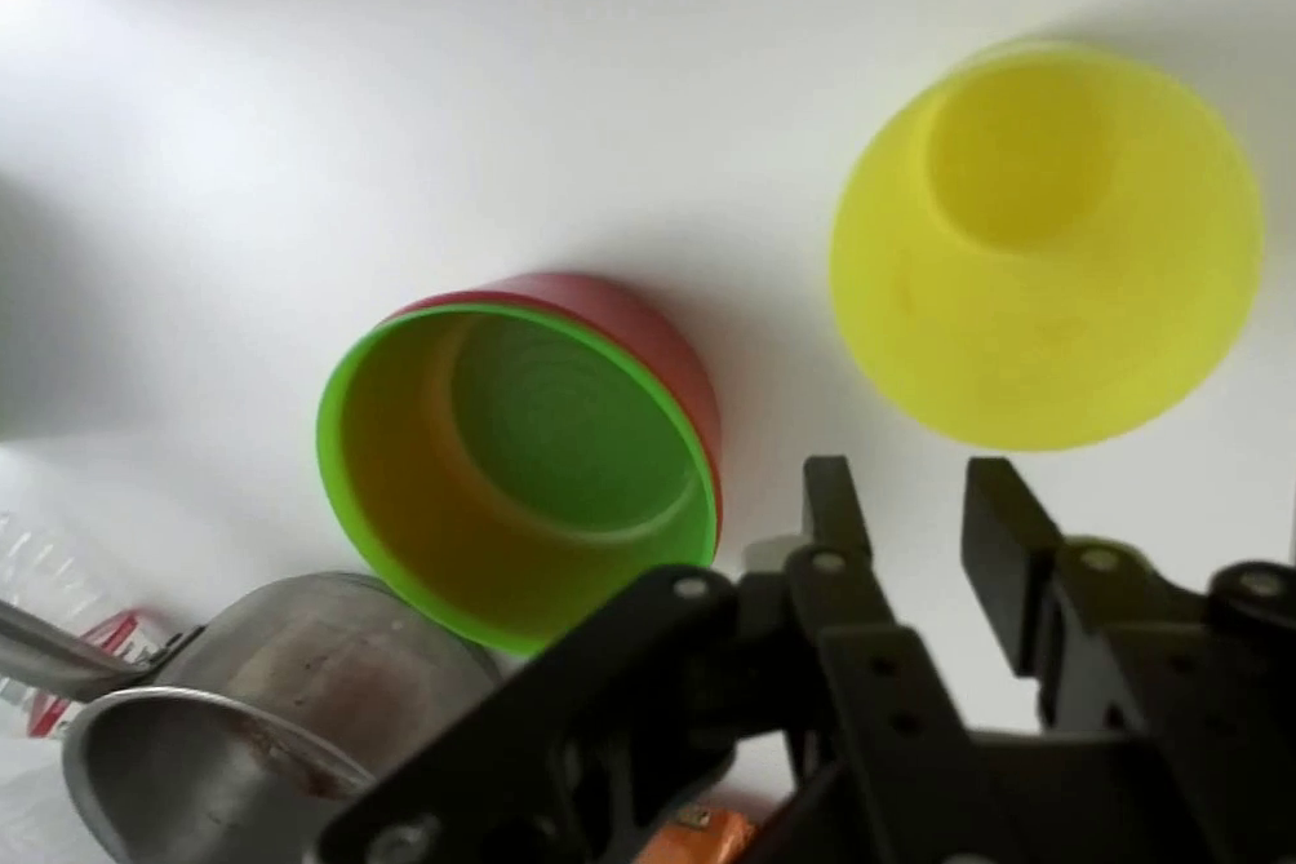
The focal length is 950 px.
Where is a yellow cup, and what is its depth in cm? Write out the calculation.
Location: (1048, 226)
Edge pixels: (833, 247), (1260, 247)
Size in the image = 1260 - 833 = 427 px
Actual size ~ 10.2 cm
Depth = focal length * actual size / size in the image = 950 * 10.2 / 427 = 22.7 cm
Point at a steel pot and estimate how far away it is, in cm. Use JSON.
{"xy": [229, 736], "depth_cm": 40.4}
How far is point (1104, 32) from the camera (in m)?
0.226
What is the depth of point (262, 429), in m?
0.348
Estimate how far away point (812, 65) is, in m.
0.243
